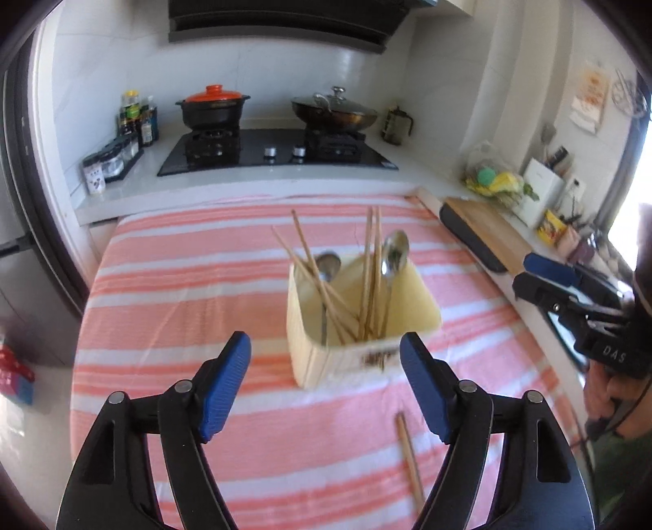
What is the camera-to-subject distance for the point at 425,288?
294 mm

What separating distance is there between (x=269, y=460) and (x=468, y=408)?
26.5 cm

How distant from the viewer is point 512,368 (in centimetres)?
35.2

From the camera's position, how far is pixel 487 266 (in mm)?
522

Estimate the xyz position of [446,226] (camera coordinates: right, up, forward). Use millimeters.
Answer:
(346, 123, 646)

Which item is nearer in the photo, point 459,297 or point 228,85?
point 459,297

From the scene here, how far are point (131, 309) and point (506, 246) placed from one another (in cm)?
81.6

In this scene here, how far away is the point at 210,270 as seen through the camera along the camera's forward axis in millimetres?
413

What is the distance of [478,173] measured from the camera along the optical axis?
2.477 ft

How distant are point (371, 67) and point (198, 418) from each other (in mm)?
1299

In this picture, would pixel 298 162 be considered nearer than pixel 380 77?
Yes

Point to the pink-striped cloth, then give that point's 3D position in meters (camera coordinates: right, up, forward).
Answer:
(183, 285), at (-0.238, -0.027, 0.380)

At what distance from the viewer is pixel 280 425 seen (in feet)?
0.857

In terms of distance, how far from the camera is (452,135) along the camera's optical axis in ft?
2.565

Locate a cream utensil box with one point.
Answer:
[359, 326]

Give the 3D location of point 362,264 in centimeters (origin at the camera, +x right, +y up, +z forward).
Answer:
(5.0, 0.7, 32.4)

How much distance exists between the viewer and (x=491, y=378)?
0.336m

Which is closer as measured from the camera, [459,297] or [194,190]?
[459,297]

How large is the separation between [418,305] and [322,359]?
141 mm
